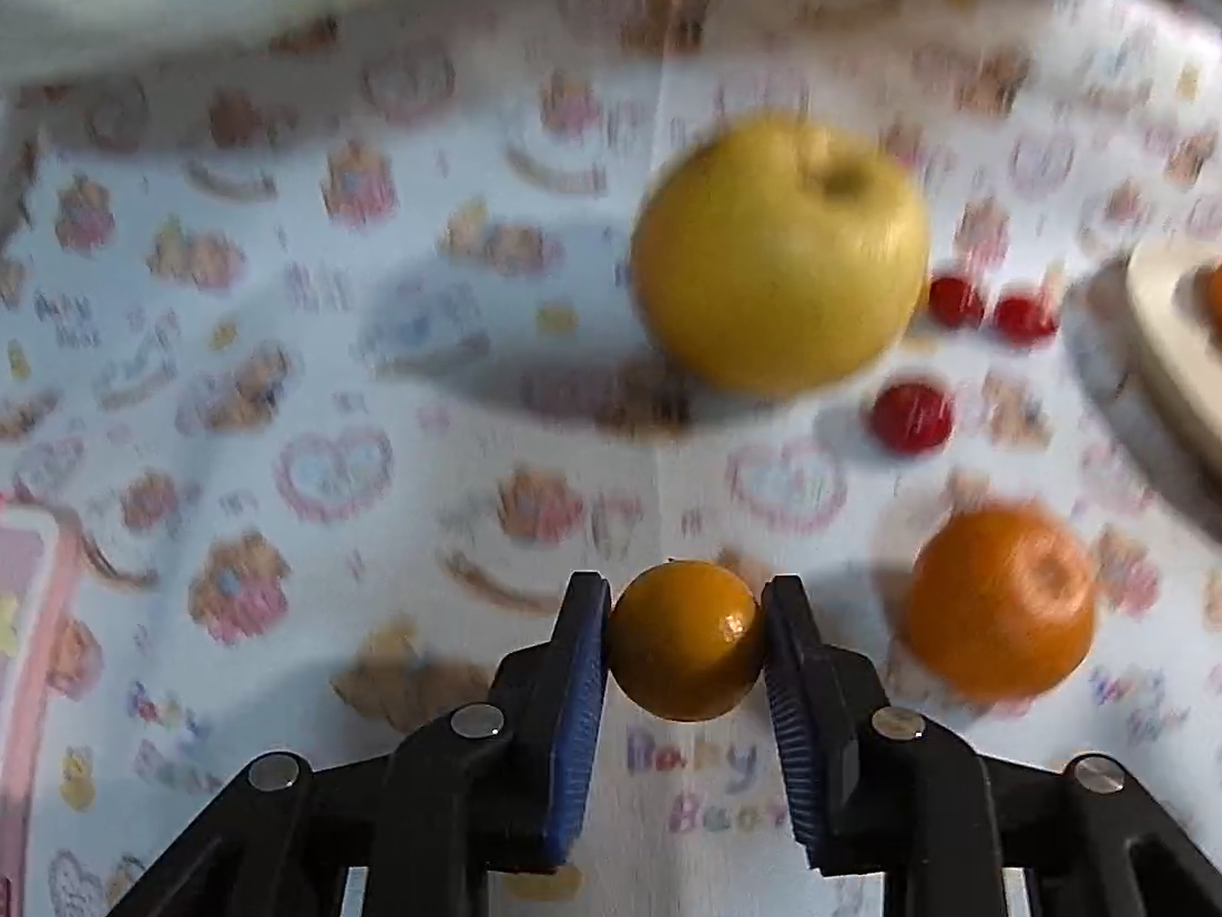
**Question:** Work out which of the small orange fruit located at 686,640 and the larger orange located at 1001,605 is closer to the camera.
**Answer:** The small orange fruit.

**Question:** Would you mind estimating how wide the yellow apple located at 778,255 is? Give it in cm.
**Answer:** Around 8.2 cm.

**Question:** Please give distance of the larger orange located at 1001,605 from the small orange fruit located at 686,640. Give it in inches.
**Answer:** Around 2.9 in.

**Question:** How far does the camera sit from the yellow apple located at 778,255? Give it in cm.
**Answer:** Around 16.6 cm.

